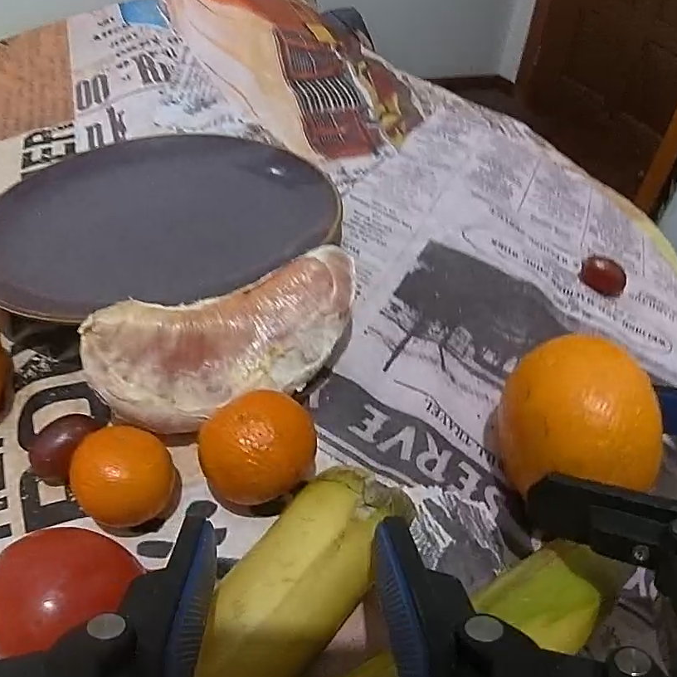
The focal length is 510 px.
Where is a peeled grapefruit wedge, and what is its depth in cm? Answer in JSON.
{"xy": [163, 366], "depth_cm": 16.6}
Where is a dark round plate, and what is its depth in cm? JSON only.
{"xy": [168, 220], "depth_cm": 25.2}
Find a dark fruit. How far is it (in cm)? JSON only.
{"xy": [53, 448], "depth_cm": 15.7}
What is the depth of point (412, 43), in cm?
146.9
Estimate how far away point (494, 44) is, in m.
1.633
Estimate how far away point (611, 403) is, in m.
0.130
